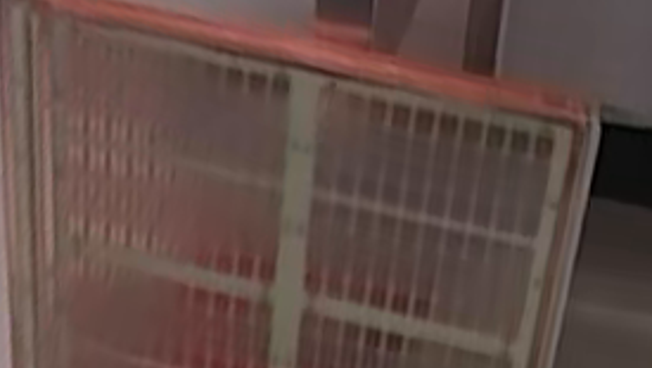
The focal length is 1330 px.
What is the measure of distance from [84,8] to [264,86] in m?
0.093

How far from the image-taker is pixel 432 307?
65.9cm

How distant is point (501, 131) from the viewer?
2.009ft

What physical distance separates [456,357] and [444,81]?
0.146 metres

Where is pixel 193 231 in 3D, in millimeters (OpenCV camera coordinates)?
(-66, 24, 683)

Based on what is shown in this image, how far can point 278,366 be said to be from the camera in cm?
69.9

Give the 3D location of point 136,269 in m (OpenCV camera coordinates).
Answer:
(-0.097, 0.044, 0.700)

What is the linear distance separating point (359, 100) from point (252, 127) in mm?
58

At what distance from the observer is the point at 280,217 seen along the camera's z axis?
660 mm

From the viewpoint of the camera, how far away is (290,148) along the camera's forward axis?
0.643 m

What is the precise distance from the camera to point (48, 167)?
0.697 meters

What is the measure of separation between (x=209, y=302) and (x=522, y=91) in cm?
19.7

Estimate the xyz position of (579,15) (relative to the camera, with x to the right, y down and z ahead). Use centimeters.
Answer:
(22.6, -15.1, 117.6)

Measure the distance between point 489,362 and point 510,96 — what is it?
13.9cm

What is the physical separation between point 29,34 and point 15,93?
0.120 feet

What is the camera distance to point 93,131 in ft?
2.226

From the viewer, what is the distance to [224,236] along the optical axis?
67.8 centimetres

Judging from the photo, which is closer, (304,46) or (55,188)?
(304,46)

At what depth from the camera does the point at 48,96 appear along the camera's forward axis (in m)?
0.678
